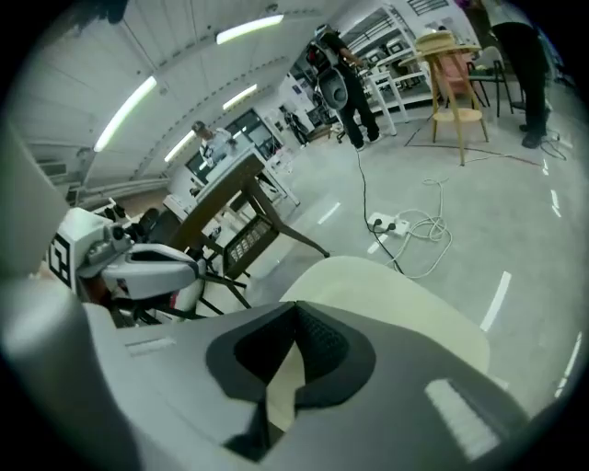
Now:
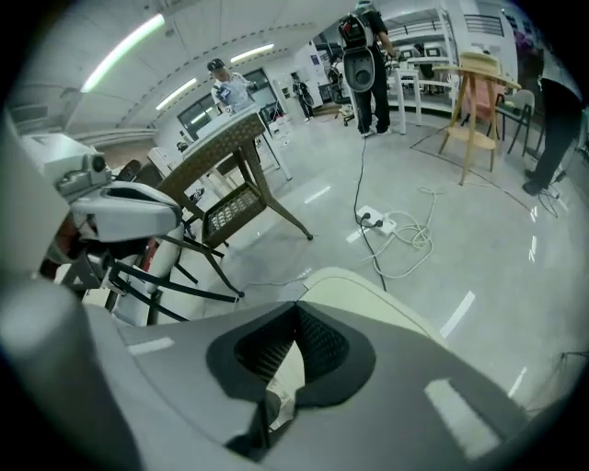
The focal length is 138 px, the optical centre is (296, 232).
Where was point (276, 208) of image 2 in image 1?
[288, 232]
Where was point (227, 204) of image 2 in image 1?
[243, 237]
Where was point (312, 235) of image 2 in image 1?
[328, 252]
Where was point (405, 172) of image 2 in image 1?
[405, 170]
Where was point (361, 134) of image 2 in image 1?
[355, 147]
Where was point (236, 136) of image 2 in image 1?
[240, 176]
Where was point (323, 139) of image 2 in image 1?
[322, 160]
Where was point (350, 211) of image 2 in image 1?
[360, 221]
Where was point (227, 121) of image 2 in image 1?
[229, 166]
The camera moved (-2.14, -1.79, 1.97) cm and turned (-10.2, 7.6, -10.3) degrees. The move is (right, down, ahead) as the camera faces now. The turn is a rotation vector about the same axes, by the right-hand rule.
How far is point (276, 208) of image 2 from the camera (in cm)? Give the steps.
Same point in image 1: (288, 232)
Lens distortion: small
Corrected for the turn = (288, 232) rotated by (10.2, -7.6, 10.3) degrees = (272, 204)
Parallax in x = 272 - 276 = -4 px, too small to triangulate
Depth ≈ 63.4 cm
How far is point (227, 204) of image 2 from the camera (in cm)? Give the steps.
Same point in image 1: (243, 237)
Lens distortion: small
Corrected for the turn = (243, 237) rotated by (10.2, -7.6, 10.3) degrees = (222, 200)
Parallax in x = 222 - 227 = -5 px, too small to triangulate
Depth ≈ 82.1 cm
